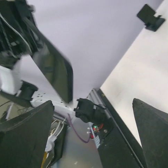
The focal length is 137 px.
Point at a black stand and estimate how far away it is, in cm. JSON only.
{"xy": [150, 15], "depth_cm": 64.3}
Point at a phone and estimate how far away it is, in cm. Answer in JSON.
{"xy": [54, 64], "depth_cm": 17.2}
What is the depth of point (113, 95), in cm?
68.2
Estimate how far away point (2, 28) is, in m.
0.25
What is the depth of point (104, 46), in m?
0.84
